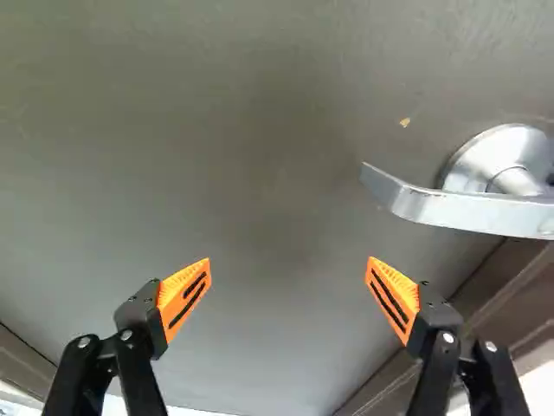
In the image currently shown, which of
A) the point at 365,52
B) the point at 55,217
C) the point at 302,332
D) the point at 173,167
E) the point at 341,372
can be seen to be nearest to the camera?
the point at 365,52

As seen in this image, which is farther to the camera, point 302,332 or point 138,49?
point 302,332

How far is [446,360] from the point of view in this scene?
0.306 feet

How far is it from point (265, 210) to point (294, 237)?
4.8 centimetres

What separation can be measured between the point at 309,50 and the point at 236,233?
0.18 meters

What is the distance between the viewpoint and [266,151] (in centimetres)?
18.6

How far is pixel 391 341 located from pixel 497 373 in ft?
1.07

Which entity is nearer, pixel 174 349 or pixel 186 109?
pixel 186 109

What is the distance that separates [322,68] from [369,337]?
397mm

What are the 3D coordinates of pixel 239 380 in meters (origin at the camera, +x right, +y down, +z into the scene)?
(-0.113, 0.412, 0.519)

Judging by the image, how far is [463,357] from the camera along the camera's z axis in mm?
100

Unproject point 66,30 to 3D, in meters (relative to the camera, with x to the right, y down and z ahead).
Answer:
(-0.164, -0.140, 0.146)

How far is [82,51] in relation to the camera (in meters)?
0.15

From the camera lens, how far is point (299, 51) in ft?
0.48

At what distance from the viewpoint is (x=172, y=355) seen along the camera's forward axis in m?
0.46

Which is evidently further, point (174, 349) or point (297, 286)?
point (174, 349)

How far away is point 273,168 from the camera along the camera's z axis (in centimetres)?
19.5

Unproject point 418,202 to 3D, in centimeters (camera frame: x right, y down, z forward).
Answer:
(8.6, -0.9, 13.3)

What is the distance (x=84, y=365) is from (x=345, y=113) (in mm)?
217

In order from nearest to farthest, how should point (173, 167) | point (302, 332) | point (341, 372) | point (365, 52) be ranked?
point (365, 52) < point (173, 167) < point (302, 332) < point (341, 372)

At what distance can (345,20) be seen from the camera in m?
0.13

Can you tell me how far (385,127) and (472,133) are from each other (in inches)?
2.78

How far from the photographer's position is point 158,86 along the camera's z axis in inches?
6.43
